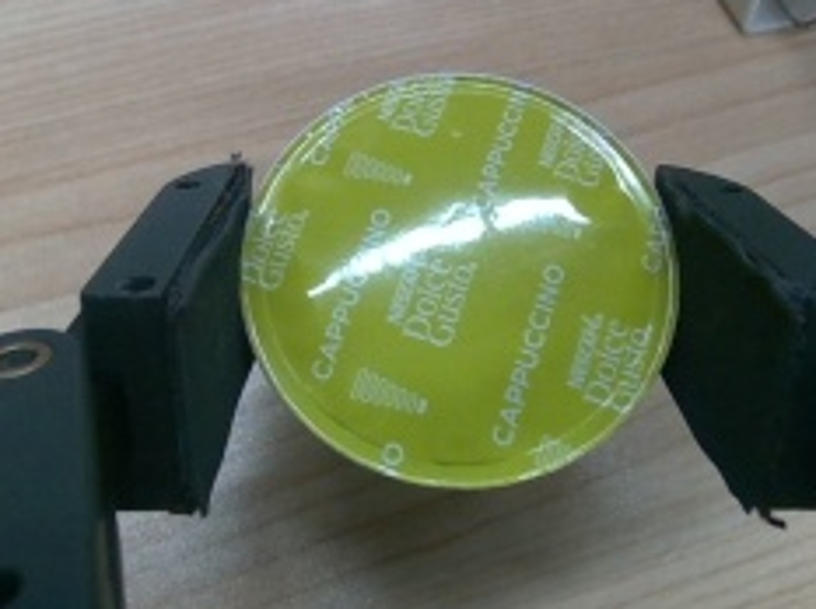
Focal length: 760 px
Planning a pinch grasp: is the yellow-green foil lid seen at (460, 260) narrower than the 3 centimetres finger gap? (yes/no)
No
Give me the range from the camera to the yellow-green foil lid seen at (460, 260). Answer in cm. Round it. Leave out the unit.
9
